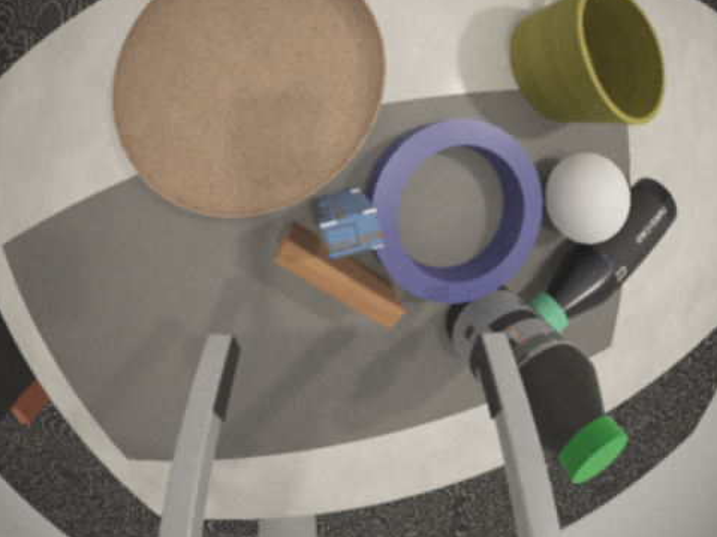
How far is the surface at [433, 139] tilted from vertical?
around 90 degrees
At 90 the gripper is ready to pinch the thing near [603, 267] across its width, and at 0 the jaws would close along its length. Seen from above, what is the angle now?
around 39 degrees
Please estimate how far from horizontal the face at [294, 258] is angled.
around 1 degree
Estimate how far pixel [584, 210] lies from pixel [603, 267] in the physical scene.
around 5 centimeters
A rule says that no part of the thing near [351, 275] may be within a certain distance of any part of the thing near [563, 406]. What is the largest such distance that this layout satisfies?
around 5 centimeters
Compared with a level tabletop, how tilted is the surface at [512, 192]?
around 90 degrees
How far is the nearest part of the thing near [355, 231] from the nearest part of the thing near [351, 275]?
around 1 centimeter
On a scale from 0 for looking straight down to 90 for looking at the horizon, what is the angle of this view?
around 22 degrees
